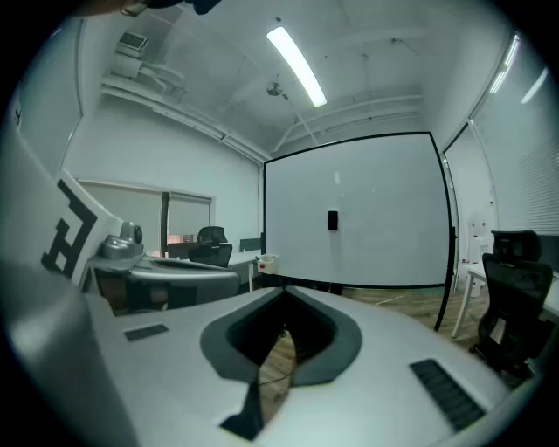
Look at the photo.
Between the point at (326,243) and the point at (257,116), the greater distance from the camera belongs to the point at (257,116).
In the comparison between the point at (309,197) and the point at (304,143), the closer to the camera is the point at (309,197).
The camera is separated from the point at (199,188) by 2.02 meters.
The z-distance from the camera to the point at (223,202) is 2.38 meters.
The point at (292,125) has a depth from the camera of 2.47 meters.
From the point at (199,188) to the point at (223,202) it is 0.52 meters.
